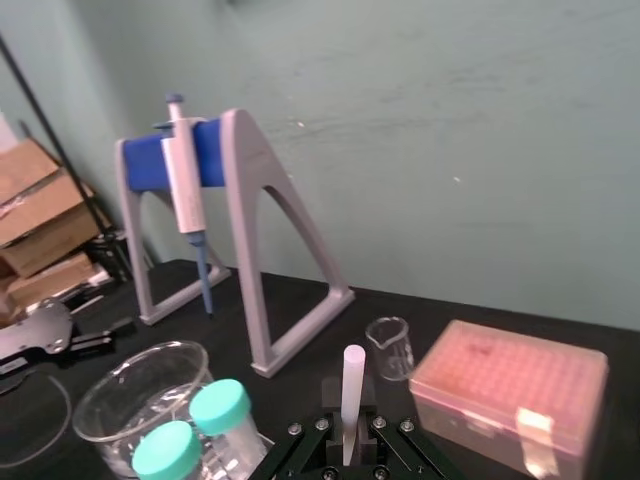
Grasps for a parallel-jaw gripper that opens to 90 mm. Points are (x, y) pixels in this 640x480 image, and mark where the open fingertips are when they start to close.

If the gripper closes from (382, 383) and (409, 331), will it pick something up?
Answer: Yes

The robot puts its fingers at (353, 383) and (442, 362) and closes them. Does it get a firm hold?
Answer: No

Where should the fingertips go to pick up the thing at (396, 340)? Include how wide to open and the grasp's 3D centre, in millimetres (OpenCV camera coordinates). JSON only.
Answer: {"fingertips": [[363, 360], [423, 347]], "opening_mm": 60, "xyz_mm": [68, 106, 386]}

